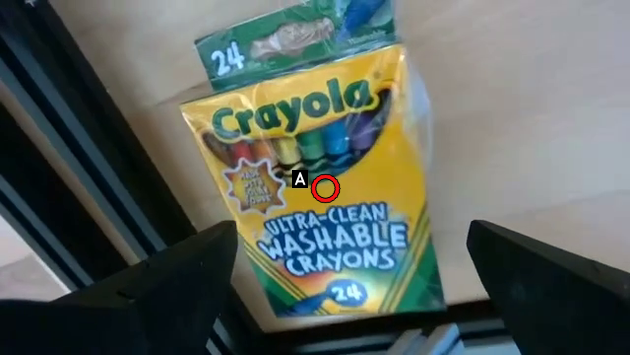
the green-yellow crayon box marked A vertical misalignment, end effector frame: 15 mm up
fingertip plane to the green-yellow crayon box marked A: 6 mm
